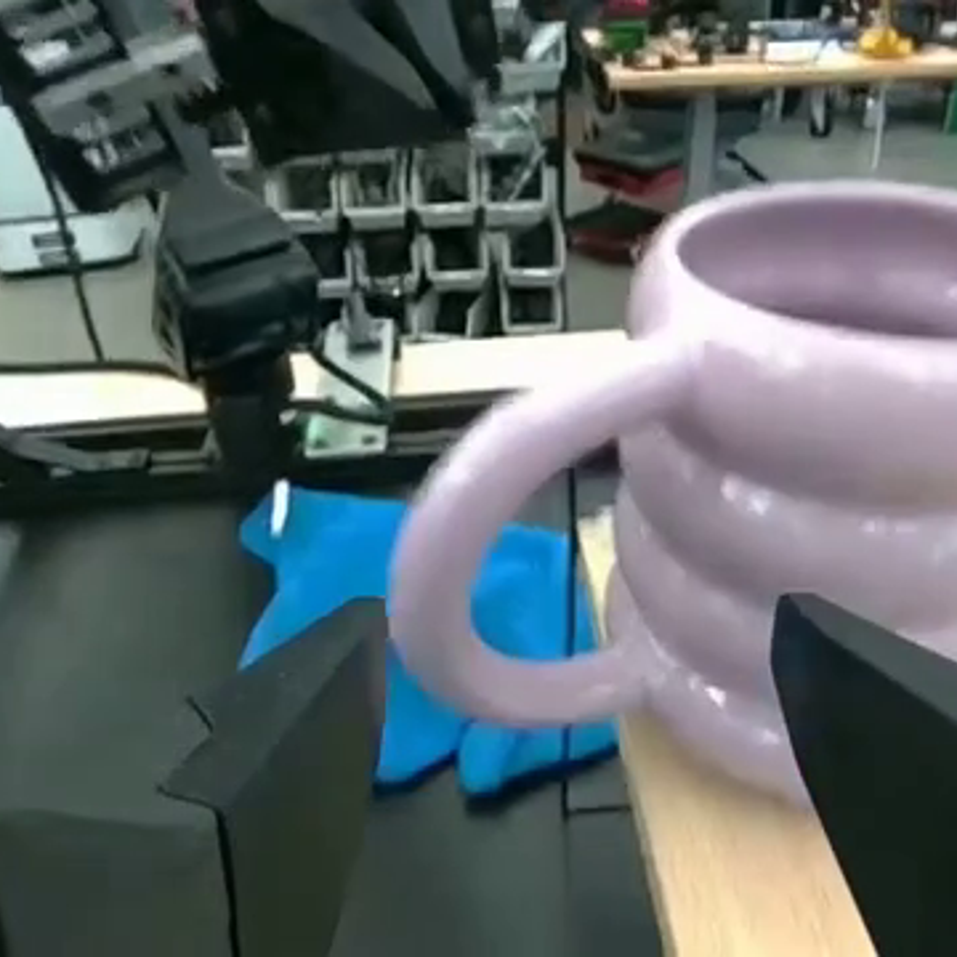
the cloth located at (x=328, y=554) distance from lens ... 45 cm
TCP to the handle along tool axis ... 2 cm
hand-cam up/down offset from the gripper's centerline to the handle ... 2 cm up
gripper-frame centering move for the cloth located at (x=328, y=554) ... 10 cm left, 14 cm down
